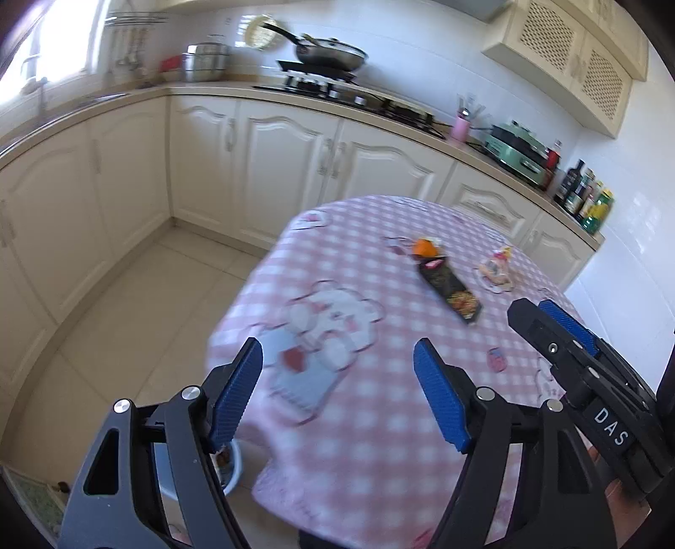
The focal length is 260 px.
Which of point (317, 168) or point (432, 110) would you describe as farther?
point (432, 110)

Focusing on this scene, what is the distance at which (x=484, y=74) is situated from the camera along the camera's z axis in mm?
870

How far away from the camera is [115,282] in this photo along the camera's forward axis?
0.895m

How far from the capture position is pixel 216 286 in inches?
42.26

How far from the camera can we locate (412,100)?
3.552ft

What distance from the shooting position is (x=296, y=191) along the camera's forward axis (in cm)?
97.5

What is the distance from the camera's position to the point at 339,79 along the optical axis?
85.4 cm

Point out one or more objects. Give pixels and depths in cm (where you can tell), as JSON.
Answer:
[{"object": "pink checked cloth", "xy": [379, 422], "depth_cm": 15.8}, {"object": "black snack wrapper", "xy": [449, 289], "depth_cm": 27.7}, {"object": "blue bin", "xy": [230, 464]}, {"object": "orange scrap", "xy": [425, 247], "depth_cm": 31.7}, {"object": "small yellow-pink wrapper", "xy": [497, 270], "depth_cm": 32.2}]

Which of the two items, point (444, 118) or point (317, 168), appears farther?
point (444, 118)

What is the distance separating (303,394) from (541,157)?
3.714ft

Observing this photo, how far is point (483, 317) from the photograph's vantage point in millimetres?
267

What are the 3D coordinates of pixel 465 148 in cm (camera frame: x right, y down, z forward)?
(49.3, -48.6, 83.0)

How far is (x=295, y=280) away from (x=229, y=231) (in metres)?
1.086

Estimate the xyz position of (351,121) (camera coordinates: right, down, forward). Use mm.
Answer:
(49, -504, 756)

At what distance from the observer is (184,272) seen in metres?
1.074

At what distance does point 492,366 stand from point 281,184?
948mm

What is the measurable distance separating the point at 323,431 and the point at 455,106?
1453 millimetres
